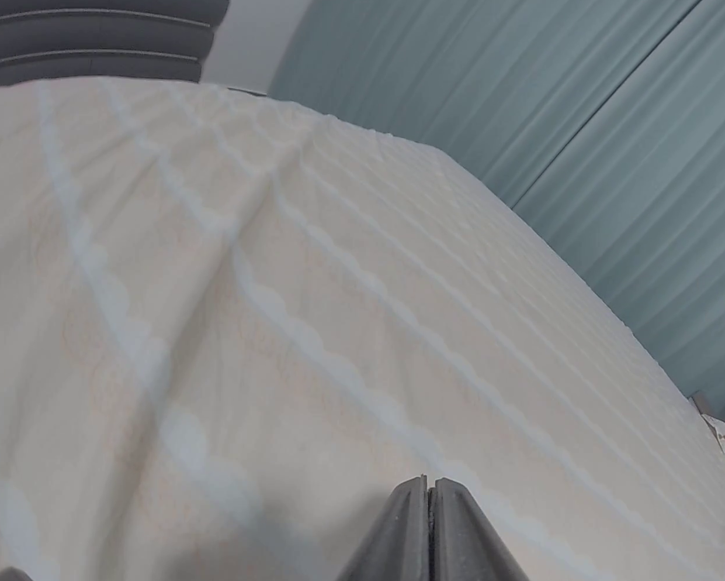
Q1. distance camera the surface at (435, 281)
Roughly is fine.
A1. 11in

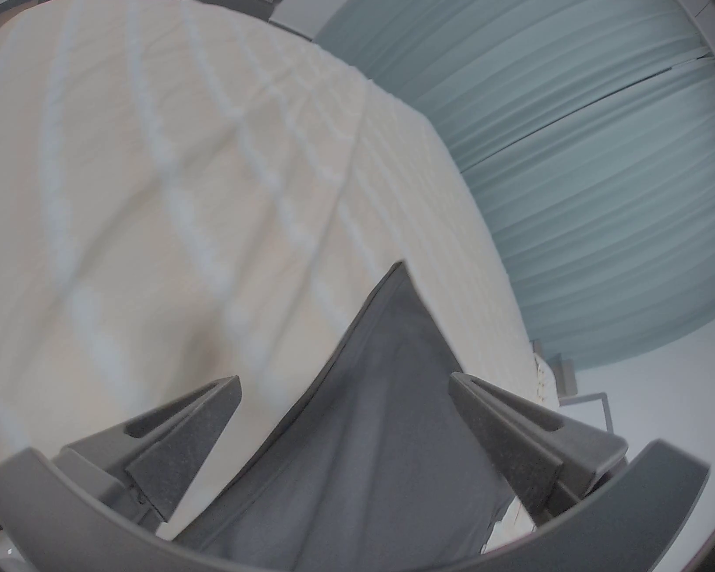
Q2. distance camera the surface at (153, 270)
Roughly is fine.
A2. 4in

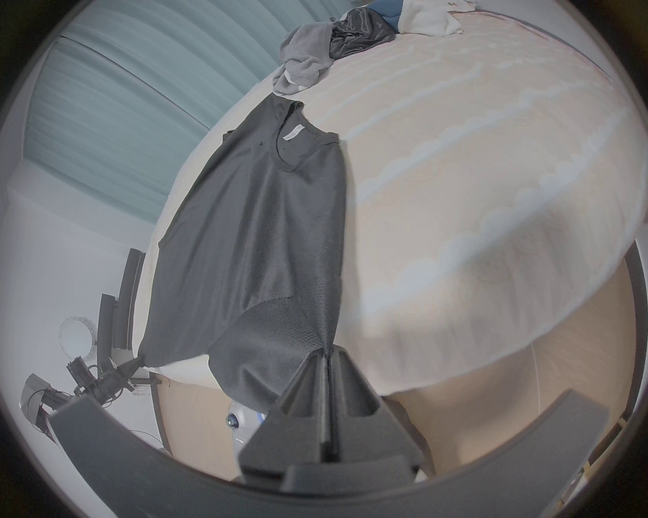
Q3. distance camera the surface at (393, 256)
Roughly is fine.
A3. 4in

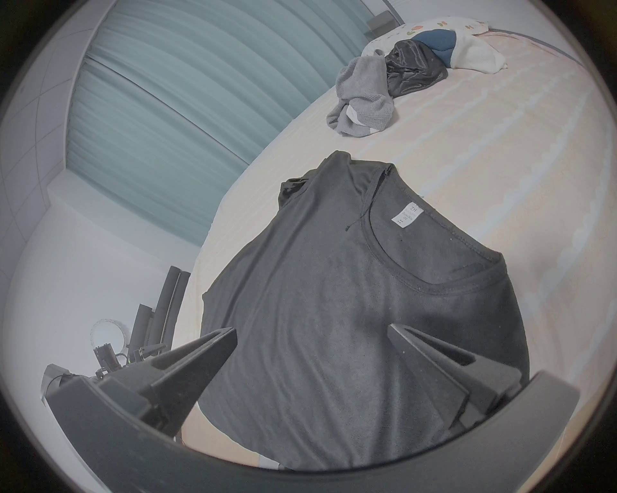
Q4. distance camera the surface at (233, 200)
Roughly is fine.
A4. 36in

